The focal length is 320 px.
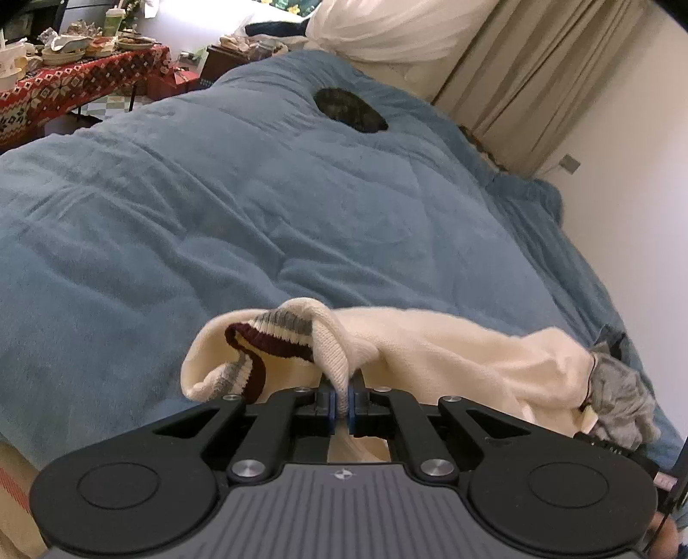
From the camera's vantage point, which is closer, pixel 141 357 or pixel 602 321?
pixel 141 357

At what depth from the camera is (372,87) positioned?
4.009 feet

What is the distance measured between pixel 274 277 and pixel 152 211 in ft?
0.488

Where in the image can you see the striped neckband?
[267, 339]

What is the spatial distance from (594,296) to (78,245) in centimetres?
124.4

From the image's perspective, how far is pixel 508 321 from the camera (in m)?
0.439

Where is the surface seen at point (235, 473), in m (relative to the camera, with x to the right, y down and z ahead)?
(-0.024, 0.037, 0.058)

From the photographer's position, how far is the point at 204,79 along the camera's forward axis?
134.9 centimetres

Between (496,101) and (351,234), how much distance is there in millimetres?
1569

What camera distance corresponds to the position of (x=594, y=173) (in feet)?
3.682

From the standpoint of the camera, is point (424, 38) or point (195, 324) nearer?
point (195, 324)

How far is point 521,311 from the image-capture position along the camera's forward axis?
0.469 metres

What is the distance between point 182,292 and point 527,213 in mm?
1370

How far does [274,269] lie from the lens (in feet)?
1.136

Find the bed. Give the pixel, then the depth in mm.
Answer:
(214, 206), 326 mm

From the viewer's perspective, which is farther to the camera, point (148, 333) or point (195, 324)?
point (195, 324)

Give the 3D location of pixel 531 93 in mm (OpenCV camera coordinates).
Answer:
(1009, -1116, 1258)

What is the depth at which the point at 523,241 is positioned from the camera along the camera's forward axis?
3.550 feet

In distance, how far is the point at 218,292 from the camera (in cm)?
26.6
